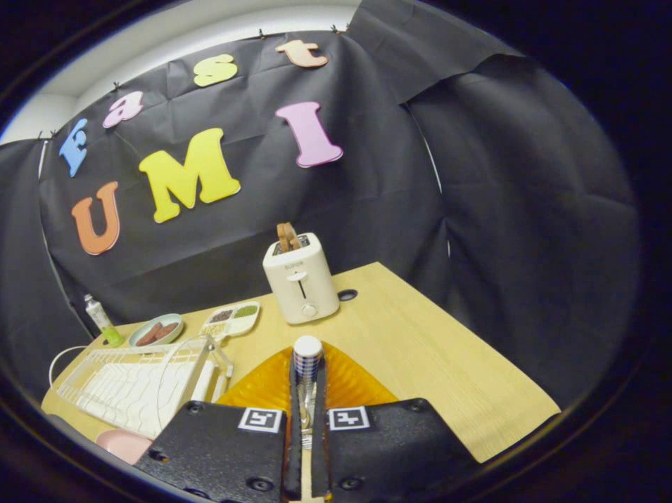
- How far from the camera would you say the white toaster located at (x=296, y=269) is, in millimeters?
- 416 millimeters
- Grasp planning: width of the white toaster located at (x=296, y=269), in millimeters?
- 119 millimeters
